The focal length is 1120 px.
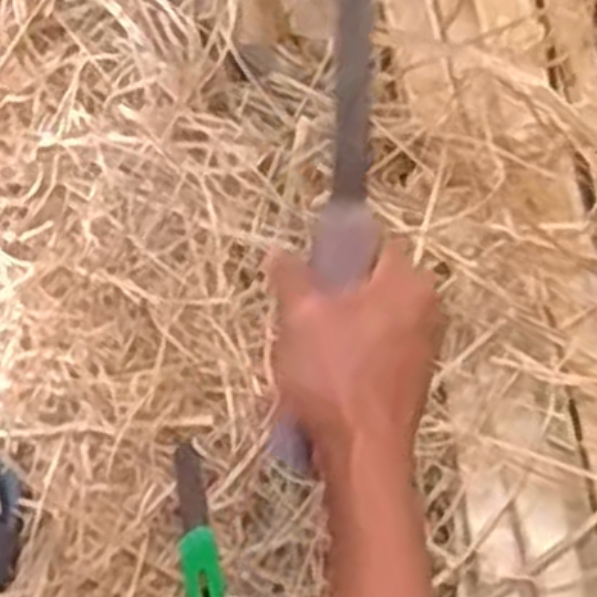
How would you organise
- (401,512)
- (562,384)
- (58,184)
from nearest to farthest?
(401,512) < (562,384) < (58,184)

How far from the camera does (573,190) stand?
68.9cm

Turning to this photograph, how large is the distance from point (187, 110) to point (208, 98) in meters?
0.02

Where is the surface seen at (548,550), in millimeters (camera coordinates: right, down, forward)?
(145, 146, 688)

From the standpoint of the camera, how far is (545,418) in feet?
2.29

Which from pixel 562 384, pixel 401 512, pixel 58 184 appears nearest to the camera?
pixel 401 512

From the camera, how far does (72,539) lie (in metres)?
0.70

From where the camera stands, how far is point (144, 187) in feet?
2.42

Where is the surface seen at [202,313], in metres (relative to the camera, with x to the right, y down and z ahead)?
(-0.060, 0.009, 0.701)

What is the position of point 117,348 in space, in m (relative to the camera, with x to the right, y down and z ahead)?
(-0.115, 0.031, 0.710)

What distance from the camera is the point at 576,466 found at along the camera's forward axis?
0.70 m

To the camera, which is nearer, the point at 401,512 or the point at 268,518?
the point at 401,512

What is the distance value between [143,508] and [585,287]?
0.988ft

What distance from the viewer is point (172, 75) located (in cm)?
75.9

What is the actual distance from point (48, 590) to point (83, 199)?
0.823 ft

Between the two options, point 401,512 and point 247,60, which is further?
point 247,60

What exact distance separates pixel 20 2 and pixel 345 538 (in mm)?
457

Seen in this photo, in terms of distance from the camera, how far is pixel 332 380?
0.47m

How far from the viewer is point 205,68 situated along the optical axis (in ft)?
2.51

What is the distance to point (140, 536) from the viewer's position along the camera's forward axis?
2.289 feet

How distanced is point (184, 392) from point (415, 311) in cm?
24.2

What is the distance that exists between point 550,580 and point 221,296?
25.9 cm
